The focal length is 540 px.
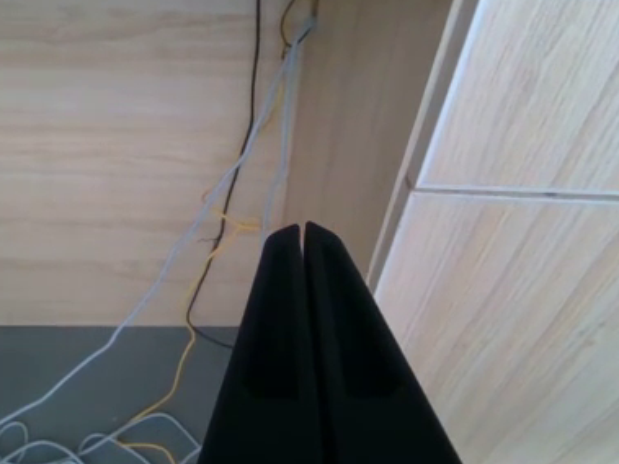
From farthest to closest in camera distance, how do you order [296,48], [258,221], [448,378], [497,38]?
[258,221] > [296,48] > [448,378] > [497,38]

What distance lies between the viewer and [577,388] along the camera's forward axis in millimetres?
601

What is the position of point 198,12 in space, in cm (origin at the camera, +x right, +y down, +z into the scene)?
(-15.1, -29.8, 75.2)

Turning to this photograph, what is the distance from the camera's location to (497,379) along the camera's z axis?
56.8 cm

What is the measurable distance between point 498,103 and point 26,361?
111.6 centimetres

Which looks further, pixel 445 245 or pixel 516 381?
pixel 516 381

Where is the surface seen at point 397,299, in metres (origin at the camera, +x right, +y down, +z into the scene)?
(0.073, 0.058, 0.452)

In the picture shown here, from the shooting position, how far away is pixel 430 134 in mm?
342

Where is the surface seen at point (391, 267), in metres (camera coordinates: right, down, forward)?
(0.063, 0.029, 0.421)

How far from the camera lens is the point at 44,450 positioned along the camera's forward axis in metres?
0.995

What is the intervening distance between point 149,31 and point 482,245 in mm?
575

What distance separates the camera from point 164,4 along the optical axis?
743mm

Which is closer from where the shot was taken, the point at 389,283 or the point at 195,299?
the point at 389,283

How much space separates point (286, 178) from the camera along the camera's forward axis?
0.939 metres

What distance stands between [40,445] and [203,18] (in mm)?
835

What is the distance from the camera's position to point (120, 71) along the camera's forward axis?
0.798m

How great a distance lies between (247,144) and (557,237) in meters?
0.566

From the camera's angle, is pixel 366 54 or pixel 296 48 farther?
pixel 296 48

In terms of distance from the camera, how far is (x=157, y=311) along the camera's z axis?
116.8cm

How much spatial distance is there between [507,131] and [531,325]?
0.230 m

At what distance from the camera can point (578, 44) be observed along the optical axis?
0.314 m

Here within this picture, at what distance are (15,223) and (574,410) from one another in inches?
36.90

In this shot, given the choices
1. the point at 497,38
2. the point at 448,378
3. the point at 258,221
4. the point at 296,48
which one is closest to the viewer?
the point at 497,38
